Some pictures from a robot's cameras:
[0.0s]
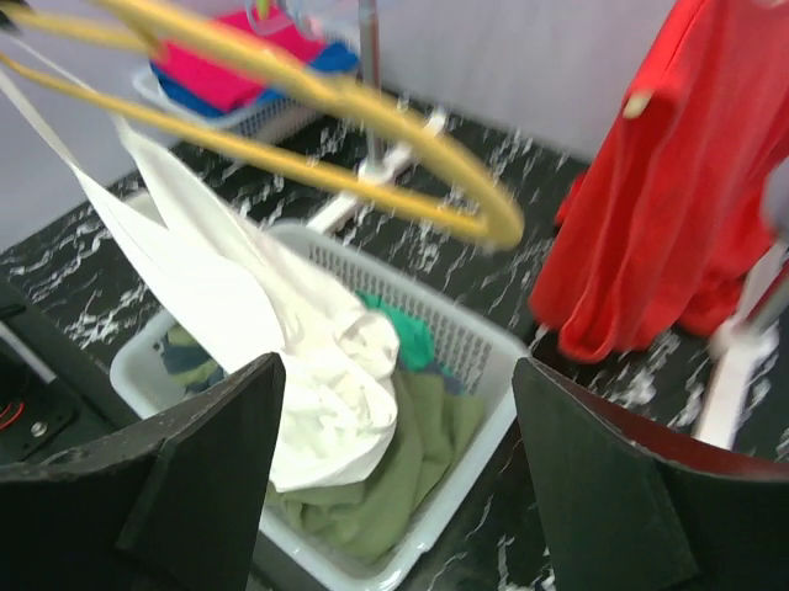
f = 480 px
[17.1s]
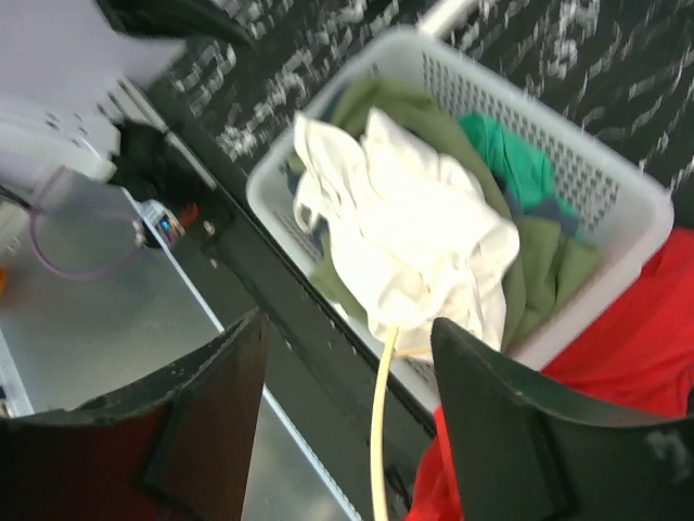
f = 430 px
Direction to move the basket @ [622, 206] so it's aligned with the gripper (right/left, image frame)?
left
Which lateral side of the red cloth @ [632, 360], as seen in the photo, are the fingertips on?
left
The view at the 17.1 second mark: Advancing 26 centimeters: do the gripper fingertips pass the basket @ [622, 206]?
yes
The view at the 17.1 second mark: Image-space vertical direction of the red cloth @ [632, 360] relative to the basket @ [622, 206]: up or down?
down
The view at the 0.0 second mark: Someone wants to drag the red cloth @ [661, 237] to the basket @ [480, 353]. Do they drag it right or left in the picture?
left
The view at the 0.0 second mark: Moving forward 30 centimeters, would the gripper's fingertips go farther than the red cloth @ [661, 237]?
yes
